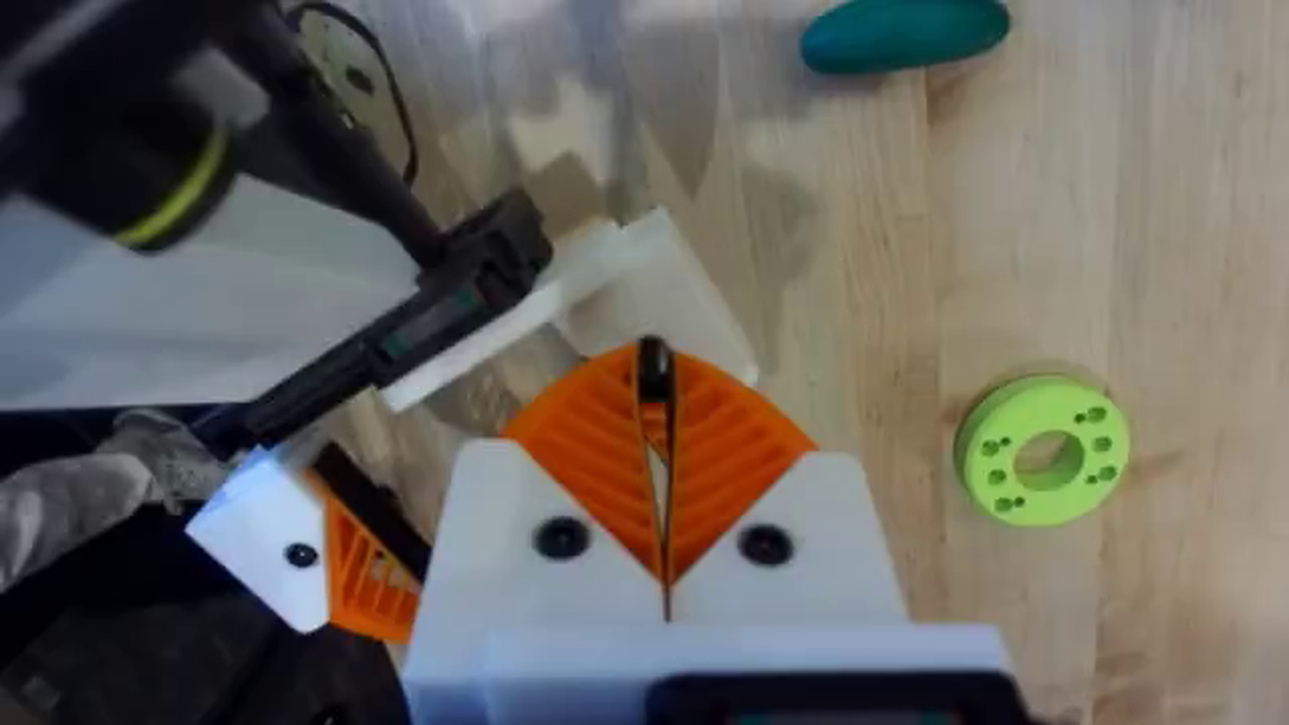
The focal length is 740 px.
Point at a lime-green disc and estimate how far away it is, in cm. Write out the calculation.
Pixel: (1050, 405)
Edges: (955, 450), (1128, 450)
Apparent size = 1128 - 955 = 173 px
True size ≈ 9.1 cm
Distance = focal length × true size / apparent size = 740 × 9.1 / 173 = 38.9 cm
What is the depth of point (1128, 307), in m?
0.39
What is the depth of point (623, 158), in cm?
36.0
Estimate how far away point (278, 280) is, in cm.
14.3
